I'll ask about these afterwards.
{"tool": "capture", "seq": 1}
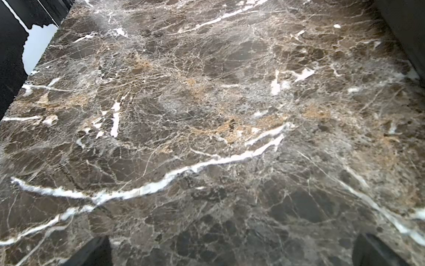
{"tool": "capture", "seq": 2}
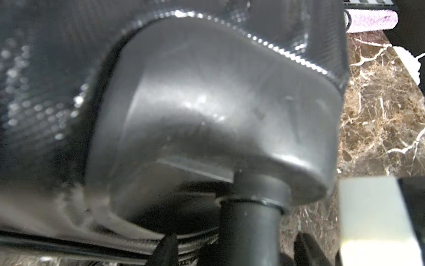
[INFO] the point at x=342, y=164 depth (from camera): 348 millimetres.
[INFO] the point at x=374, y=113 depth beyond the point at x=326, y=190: 344 millimetres.
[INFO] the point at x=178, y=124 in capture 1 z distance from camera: 217 millimetres.
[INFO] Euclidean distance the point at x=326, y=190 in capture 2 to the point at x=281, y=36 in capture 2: 40 millimetres.
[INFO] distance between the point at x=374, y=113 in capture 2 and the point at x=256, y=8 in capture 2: 439 millimetres.
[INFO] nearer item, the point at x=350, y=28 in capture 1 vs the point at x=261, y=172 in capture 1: The point at x=261, y=172 in capture 1.
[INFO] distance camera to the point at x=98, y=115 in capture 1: 244 millimetres.
